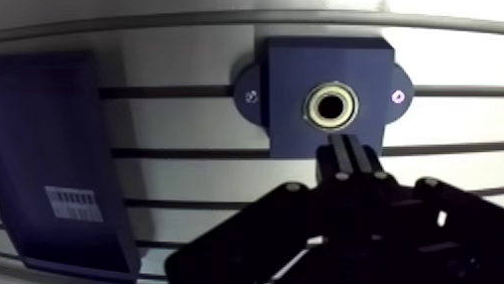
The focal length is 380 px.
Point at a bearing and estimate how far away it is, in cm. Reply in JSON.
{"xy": [313, 108], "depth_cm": 22.9}
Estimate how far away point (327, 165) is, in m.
0.154
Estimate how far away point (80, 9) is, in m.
0.220
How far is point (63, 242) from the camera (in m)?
0.310
